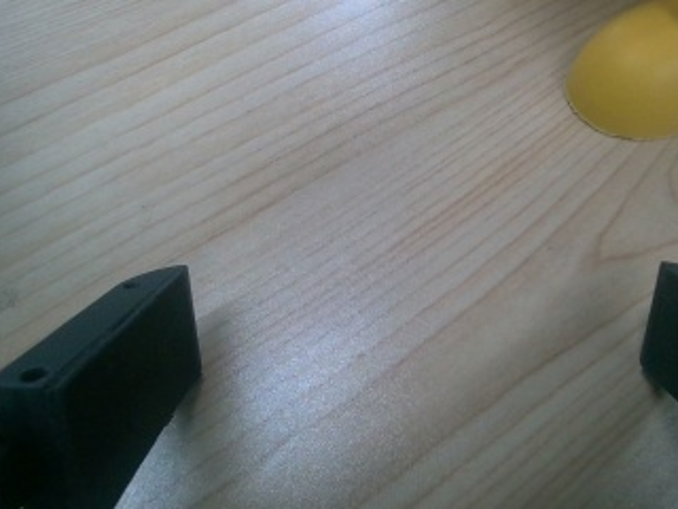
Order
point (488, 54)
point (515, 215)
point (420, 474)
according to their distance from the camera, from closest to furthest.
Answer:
point (420, 474)
point (515, 215)
point (488, 54)

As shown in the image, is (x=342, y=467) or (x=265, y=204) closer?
(x=342, y=467)

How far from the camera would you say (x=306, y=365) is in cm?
9.9

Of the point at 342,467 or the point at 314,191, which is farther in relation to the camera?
the point at 314,191

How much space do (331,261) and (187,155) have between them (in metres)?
0.051

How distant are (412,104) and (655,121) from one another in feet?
0.208

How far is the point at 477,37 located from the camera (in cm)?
13.9

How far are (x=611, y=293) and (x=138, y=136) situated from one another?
0.418 feet

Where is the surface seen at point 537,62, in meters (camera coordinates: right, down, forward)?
(0.059, -0.057, 0.133)

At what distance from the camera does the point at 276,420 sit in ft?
0.311

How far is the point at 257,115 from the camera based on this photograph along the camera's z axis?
0.130 metres

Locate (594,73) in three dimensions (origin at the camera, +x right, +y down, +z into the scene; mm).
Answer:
(67, -48, 116)

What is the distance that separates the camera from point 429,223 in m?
0.112

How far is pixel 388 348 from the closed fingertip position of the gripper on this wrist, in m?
0.020

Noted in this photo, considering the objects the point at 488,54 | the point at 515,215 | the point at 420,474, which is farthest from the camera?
the point at 488,54

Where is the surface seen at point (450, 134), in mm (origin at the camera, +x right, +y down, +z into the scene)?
(30, -33, 123)

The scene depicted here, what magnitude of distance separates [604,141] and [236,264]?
102 millimetres

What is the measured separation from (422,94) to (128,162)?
83 mm

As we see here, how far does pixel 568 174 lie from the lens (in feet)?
0.378

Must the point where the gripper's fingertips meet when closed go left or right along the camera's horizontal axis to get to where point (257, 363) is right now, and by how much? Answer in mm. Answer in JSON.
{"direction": "left", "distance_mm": 35}

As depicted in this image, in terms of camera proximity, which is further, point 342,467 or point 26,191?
point 26,191

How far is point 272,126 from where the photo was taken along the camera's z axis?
0.128 meters

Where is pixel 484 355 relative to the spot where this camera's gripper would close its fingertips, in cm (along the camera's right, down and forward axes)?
(1.4, 1.4, -1.5)

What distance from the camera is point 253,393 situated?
0.097 metres

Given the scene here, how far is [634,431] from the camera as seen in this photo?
88 mm

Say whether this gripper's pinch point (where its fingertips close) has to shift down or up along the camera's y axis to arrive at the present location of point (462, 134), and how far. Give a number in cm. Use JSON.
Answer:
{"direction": "up", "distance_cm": 4.0}

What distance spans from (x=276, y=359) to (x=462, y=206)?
0.058m
